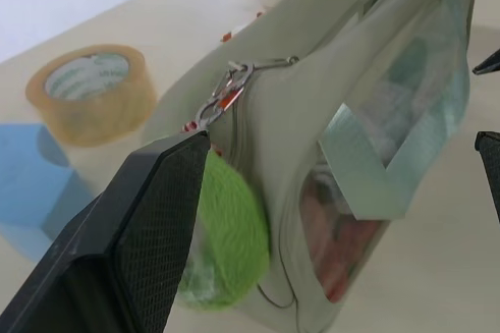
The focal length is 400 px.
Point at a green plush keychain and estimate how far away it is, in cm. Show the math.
Position in the image: (229, 252)
Opposite edges: (216, 308), (244, 180)
Size in pixels = √((244 - 216)² + (308 - 180)²) = 131 px
Actual size ≈ 4.6 cm
Depth = focal length · actual size / size in pixels = 400 · 4.6 / 131 = 14.0 cm
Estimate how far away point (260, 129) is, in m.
0.17
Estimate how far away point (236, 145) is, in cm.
16.9
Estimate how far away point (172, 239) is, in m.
0.08
